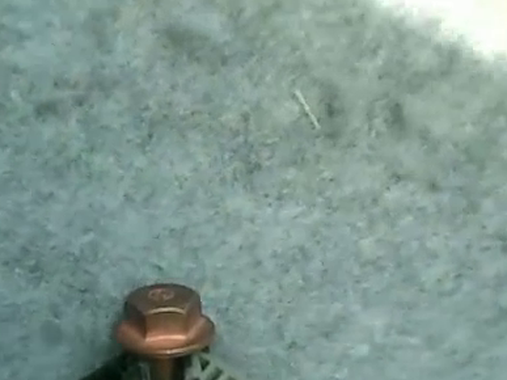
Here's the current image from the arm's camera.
(1) Depth reading at the bolt at (164, 321)? Round it.
Solution: 11 cm
(2) Tell me how wide the bolt at (164, 321) is. Round it.
Solution: 2 cm
